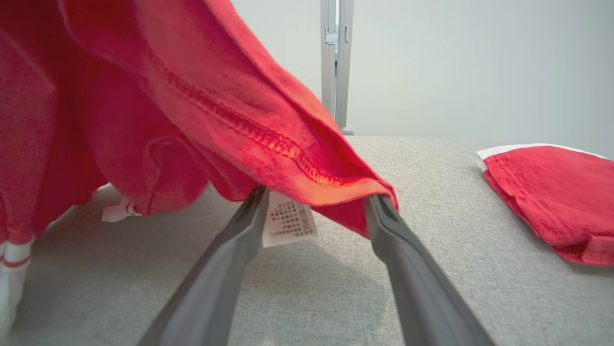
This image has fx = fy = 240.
| the red cloth @ 551,196 depth estimate | 20.5 centimetres. |
| direct distance pixel 501,209–pixel 571,229 | 5.9 centimetres. |
| camera proximity pixel 501,209 vs pixel 466,259 | Pixel 466,259. |
| est. distance pixel 170,277 to the red cloth @ 551,196 | 33.1 centimetres. |
| camera range to pixel 521,59 | 55.2 centimetres. |
| camera range to pixel 152,310 | 16.3 centimetres. |
| pixel 170,277 camera distance | 18.3 centimetres. |
| true distance pixel 466,259 to pixel 521,59 | 63.2 centimetres. |
